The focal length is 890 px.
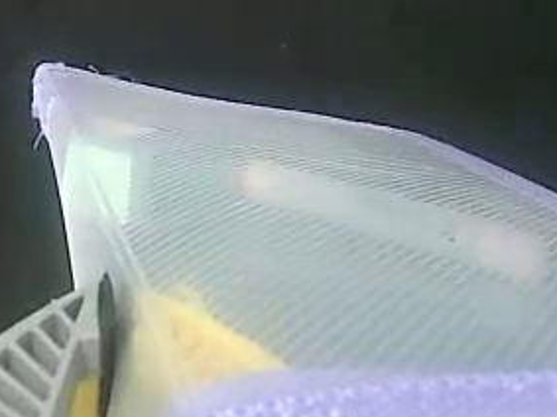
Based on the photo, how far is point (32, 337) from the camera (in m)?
0.12

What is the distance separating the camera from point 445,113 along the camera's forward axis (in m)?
0.32

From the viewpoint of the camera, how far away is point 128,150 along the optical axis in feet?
0.76

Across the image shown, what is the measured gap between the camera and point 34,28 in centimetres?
28.8

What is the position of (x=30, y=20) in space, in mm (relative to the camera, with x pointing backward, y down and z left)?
(-288, -62, 82)

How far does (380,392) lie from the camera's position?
0.328 feet

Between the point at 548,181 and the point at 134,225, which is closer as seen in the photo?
the point at 134,225

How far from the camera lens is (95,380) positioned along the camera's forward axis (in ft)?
0.41

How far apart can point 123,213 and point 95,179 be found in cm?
1.4

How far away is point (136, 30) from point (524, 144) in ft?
0.46

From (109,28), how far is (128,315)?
0.599 feet

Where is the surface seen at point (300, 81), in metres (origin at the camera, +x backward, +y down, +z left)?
(-0.306, -0.044, -0.007)

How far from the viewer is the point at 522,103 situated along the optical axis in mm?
322

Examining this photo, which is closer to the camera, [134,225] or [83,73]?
[134,225]

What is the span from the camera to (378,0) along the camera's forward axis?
0.31 m

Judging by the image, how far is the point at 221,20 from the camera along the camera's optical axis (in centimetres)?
30.1

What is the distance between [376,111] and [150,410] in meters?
0.22

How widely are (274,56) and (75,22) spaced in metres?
0.07

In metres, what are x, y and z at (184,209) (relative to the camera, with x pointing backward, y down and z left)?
(-0.205, 0.000, 0.022)

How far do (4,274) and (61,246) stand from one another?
0.02 meters
